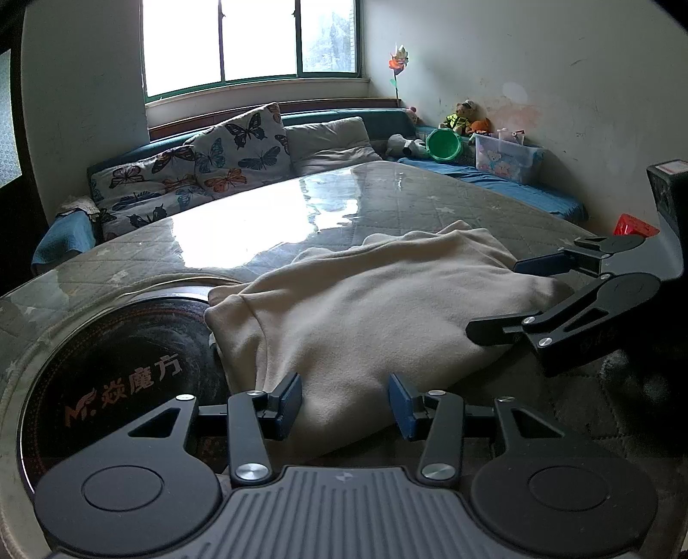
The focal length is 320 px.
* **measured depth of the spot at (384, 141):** 2.2 m
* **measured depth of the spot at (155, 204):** 1.3 m
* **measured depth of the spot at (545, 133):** 1.5 m
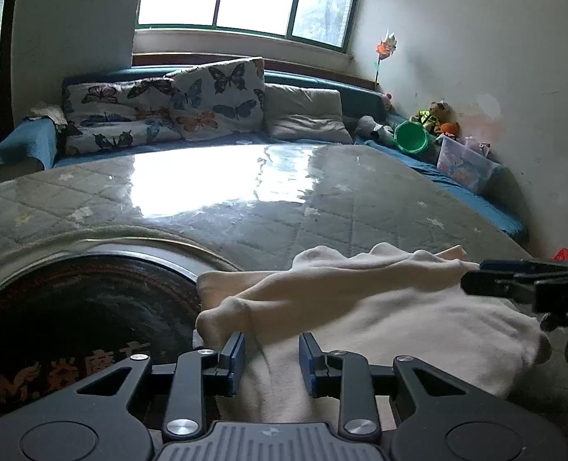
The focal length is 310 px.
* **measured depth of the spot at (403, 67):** 2.2 m
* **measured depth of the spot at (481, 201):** 1.5 m
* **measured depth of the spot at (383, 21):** 2.3 m
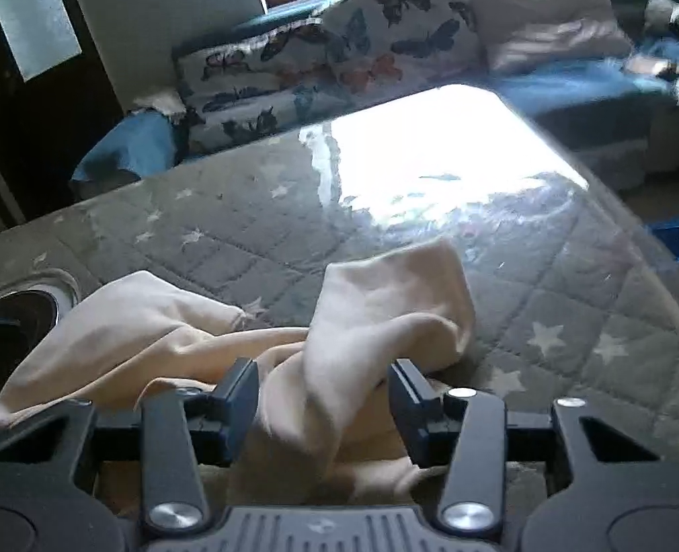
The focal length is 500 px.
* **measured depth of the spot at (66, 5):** 1.8 m
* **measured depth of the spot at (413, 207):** 0.4 m
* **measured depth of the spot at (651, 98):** 1.2 m
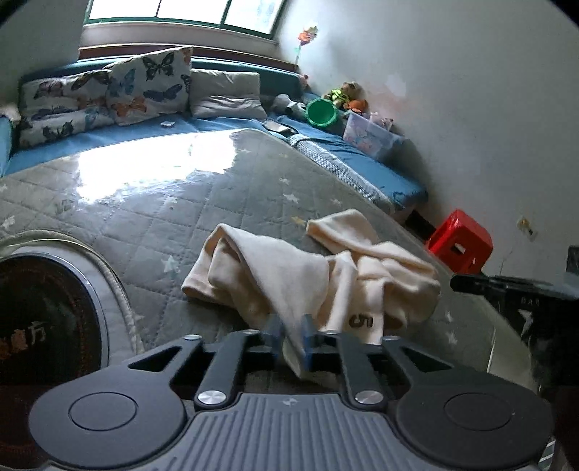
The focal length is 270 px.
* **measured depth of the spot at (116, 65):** 1.0 m
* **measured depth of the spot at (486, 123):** 1.3 m
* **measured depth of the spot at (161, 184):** 0.3 m
